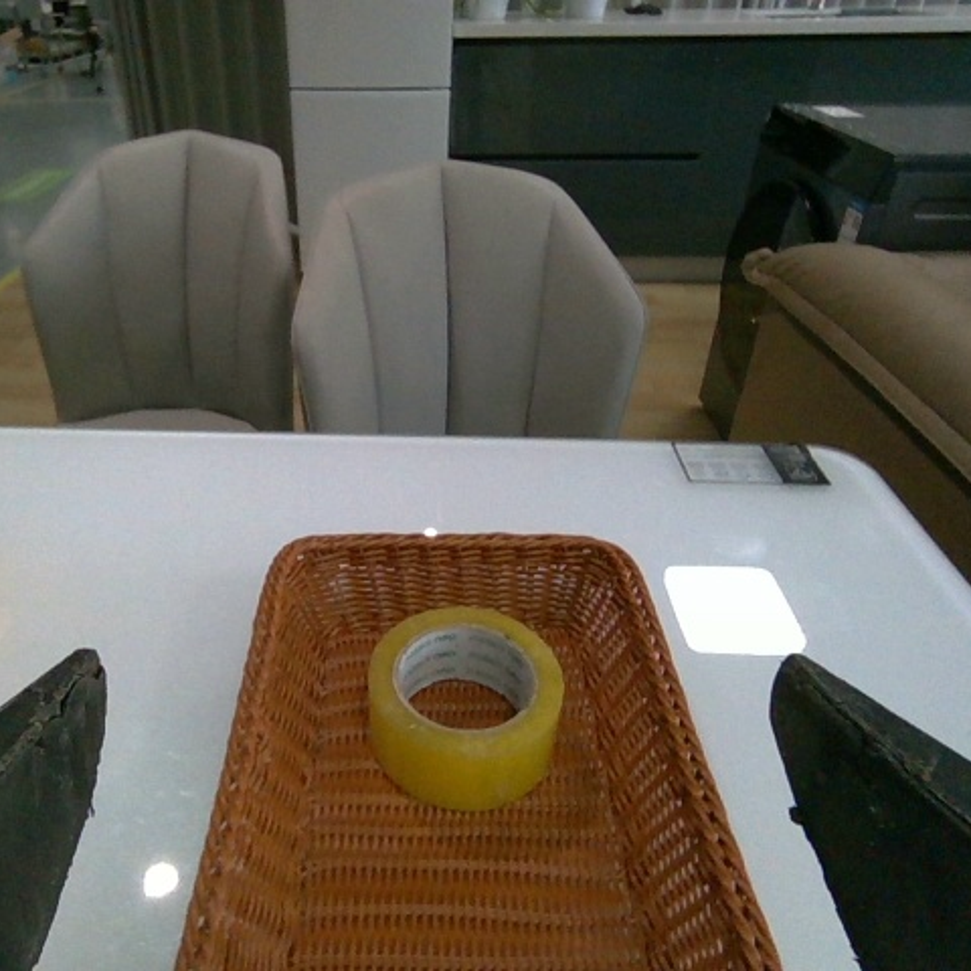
<question>what correction lines the end effector up with the yellowish translucent tape roll at (446, 767)? horizontal and vertical
Measure in cm. Tell me briefly.</question>
<answer>About 3.0 centimeters to the right and 27.0 centimeters down.</answer>
<question>From the tips of the fingers, how far forward along the approach axis is the yellowish translucent tape roll at (446, 767)? Measure in cm. Tell me briefly.</question>
<answer>22.2 centimeters.</answer>
